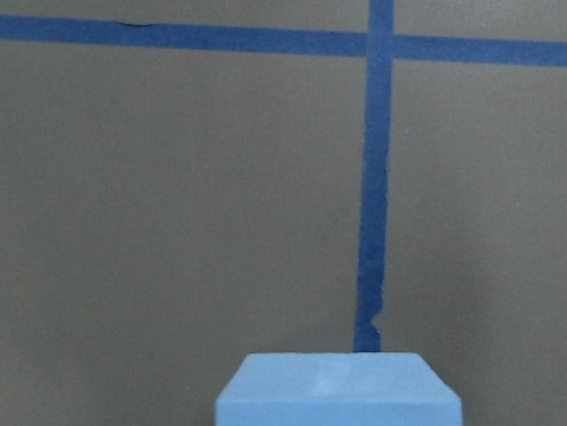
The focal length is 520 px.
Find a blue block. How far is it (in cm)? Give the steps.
Location: (289, 403)
Opposite edges: (217, 404), (459, 404)
Size in the image = 459 - 217 = 242 px
Real size ≈ 5.8 cm
Depth = focal length * real size / size in the image = 520 * 5.8 / 242 = 12.5 cm
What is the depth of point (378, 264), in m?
0.193
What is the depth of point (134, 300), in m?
0.192
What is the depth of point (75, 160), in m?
0.199
